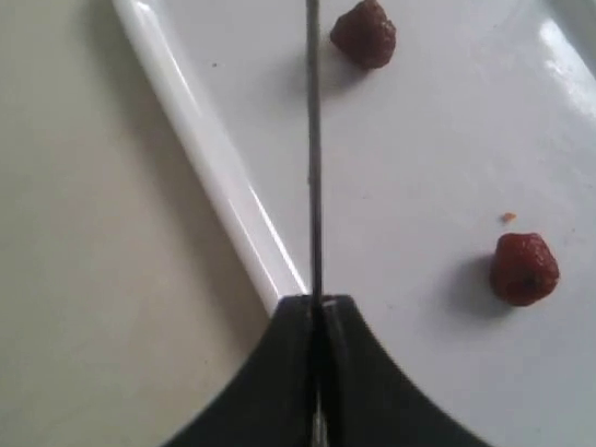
> Point to a skewer, then give the depth in centimetres.
column 315, row 119, 21.5 centimetres
> What's the distance to the tray near column 432, row 151 from the camera position?
roughly 21.8 centimetres
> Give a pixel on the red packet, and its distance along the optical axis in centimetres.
red packet not visible
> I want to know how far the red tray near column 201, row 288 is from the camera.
not in this picture
> How far is the surface at column 264, row 179 from where the picture was taken?
roughly 21.0 centimetres
